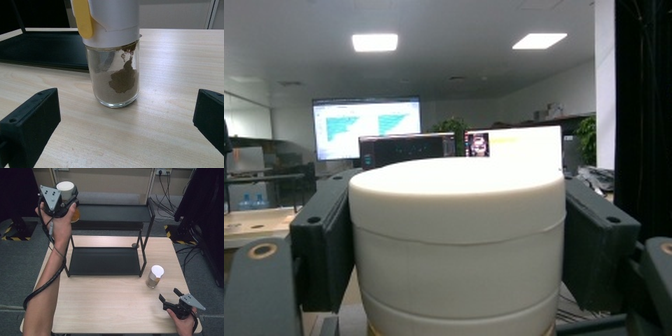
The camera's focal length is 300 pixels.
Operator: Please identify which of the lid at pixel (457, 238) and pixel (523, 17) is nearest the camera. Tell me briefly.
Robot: Should be the lid at pixel (457, 238).
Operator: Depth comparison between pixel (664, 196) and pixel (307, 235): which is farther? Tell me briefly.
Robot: Pixel (664, 196), I'd say.
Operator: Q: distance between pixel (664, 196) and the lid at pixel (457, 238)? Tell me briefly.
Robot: Looks like 1.25 m.
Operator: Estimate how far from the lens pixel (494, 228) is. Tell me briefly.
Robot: Depth: 0.06 m.
